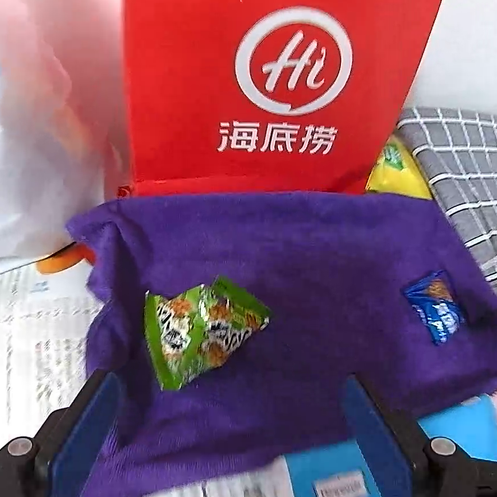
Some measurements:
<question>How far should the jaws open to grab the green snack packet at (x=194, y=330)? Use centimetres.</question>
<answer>Around 5.3 cm, I'd say.</answer>
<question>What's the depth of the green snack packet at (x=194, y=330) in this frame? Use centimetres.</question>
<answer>The green snack packet at (x=194, y=330) sits about 21.3 cm away.</answer>
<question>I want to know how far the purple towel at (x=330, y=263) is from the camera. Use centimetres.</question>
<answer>That's 30.2 cm.</answer>
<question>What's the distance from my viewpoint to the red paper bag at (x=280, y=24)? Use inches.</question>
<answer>Depth: 7.0 in.</answer>
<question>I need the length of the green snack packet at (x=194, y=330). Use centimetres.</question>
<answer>Best guess, 8.4 cm.</answer>
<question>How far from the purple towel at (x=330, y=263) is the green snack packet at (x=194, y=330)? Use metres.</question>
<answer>Close to 0.149 m.</answer>
